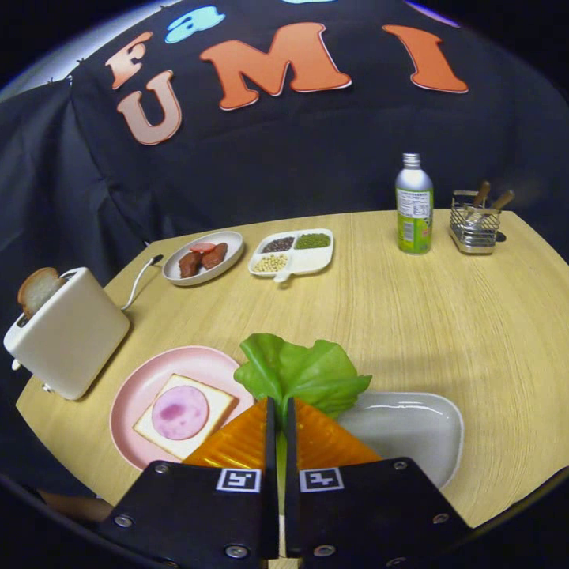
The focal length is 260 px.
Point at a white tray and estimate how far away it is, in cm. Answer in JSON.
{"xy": [308, 259], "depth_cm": 45.5}
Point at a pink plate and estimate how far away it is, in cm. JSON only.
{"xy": [199, 362], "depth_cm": 31.6}
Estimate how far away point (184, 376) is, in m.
0.309
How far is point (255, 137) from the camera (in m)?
0.594
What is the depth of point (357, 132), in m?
0.505
